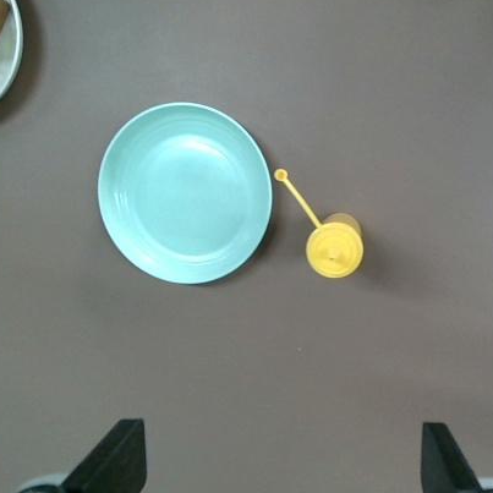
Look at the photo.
Which way should I jog the tool to line it up with the mint-green plate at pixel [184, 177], left or right? Return JSON.
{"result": "left"}
Along the gripper frame's vertical axis, how far is the mint-green plate from where the gripper points, in centimeters? Return JSON. Count down as positive.
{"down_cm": -10.9}
Along the gripper's forward direction, how far do the fingertips have left to the mint-green plate, in centimeters? Return JSON.
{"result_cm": 39.0}
